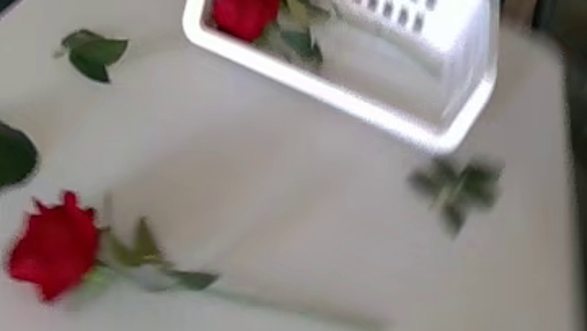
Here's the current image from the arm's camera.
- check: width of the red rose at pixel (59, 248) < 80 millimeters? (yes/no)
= yes
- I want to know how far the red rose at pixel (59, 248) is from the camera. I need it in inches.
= 19.3
